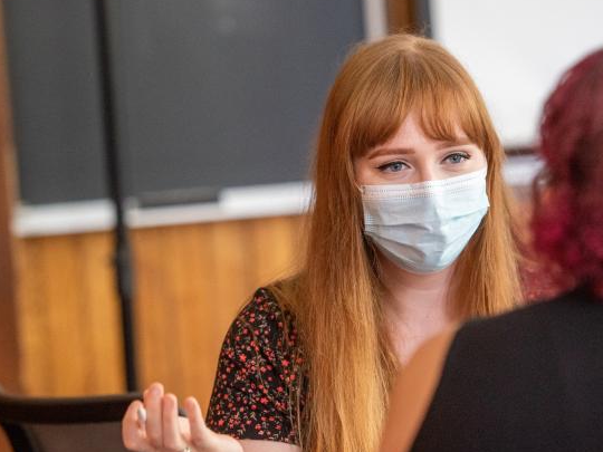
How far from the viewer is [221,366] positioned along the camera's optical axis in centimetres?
311

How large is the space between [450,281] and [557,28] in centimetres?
287

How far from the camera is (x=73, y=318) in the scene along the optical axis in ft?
19.2

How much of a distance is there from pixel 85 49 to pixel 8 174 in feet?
3.71

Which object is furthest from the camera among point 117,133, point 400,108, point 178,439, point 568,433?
point 117,133

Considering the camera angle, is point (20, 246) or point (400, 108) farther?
point (20, 246)

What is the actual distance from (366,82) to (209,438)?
79 cm

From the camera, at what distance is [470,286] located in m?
3.24

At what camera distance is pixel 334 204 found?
3143 millimetres

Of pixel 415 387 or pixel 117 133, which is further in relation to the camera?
pixel 117 133

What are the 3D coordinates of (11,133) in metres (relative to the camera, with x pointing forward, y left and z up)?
(5.75, 0.68, 0.22)

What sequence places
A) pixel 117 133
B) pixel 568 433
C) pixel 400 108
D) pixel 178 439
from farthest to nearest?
pixel 117 133 > pixel 400 108 > pixel 178 439 > pixel 568 433

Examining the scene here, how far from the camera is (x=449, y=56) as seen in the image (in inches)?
125

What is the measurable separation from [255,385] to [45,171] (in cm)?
283

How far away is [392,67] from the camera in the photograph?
3.08 m

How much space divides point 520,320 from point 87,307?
4.04m

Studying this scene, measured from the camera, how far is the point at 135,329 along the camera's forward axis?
209 inches

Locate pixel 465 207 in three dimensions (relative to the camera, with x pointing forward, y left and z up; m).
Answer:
(3.08, -0.21, 0.02)

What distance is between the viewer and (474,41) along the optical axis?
19.7ft

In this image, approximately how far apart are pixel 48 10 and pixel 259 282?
84cm

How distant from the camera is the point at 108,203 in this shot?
5823mm

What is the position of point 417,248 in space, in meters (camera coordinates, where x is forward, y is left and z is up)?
(3.08, -0.14, -0.03)

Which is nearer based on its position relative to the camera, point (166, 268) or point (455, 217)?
point (455, 217)
